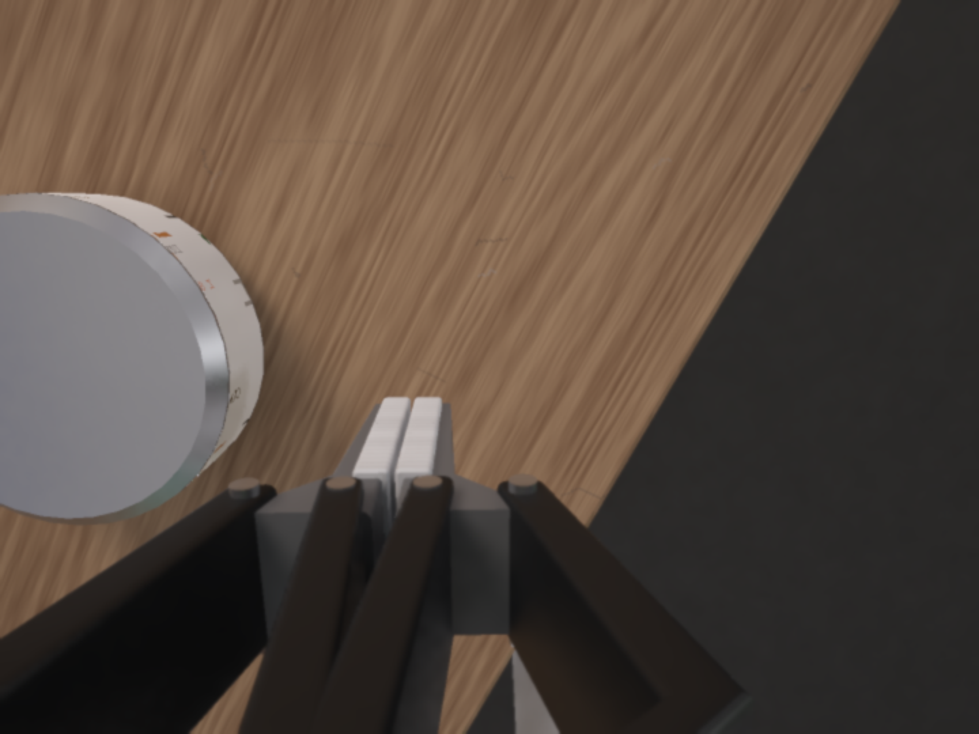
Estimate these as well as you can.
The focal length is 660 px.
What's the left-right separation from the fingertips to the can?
7.2 centimetres left, approximately.
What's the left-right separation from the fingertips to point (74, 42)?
9.1 centimetres left, approximately.
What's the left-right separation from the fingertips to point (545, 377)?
3.6 centimetres right, approximately.
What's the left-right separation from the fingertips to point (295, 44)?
3.3 centimetres left, approximately.
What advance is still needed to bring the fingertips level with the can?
Something like 1.1 centimetres.
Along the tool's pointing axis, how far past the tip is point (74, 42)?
4.8 centimetres or so.
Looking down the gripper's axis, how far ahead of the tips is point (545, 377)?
It's 4.3 centimetres.
